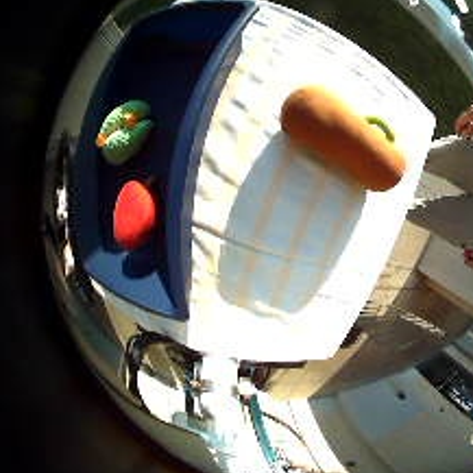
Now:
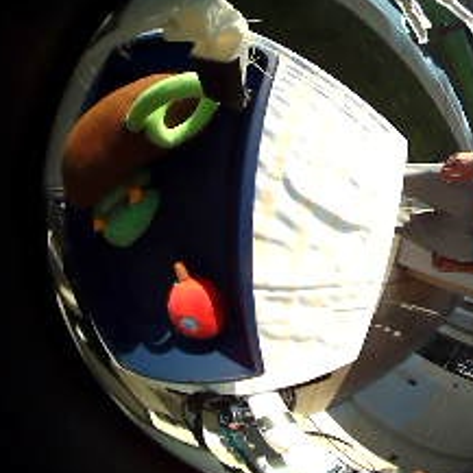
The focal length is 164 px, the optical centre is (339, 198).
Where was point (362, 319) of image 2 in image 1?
[346, 313]
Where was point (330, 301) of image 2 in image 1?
[303, 279]
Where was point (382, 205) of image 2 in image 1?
hidden
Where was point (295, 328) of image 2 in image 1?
[255, 297]
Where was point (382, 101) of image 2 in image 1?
[426, 94]
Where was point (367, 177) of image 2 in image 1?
hidden
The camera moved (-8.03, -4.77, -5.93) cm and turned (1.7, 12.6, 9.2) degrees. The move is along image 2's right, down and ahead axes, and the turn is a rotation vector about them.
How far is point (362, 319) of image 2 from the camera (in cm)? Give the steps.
In image 1: (346, 313)
Lens distortion: too large to triangulate
Depth by eye: about 38.5 cm
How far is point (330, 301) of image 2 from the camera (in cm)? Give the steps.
In image 1: (303, 279)
Lens distortion: too large to triangulate
Depth by eye: about 31.2 cm
